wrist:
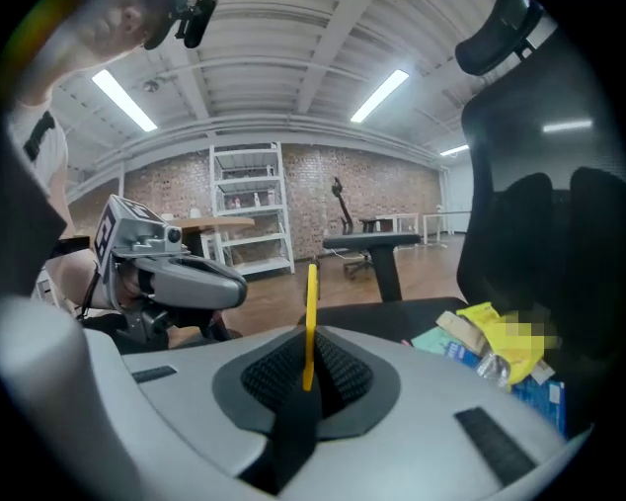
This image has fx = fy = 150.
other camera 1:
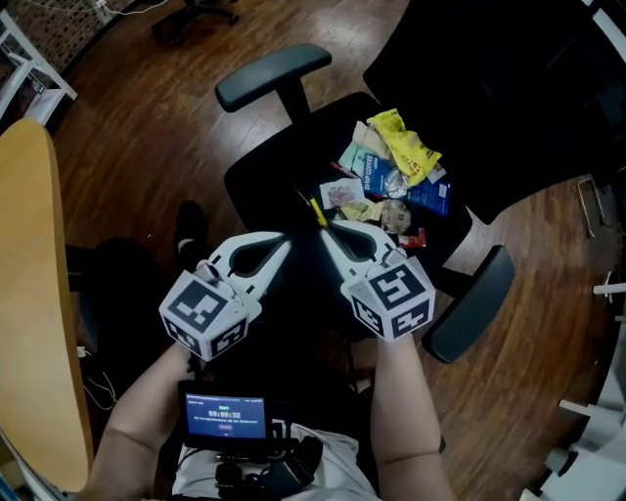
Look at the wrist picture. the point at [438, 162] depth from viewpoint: 3.21 metres.
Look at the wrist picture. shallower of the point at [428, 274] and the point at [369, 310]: The point at [369, 310].
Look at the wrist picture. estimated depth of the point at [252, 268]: 2.00 metres.
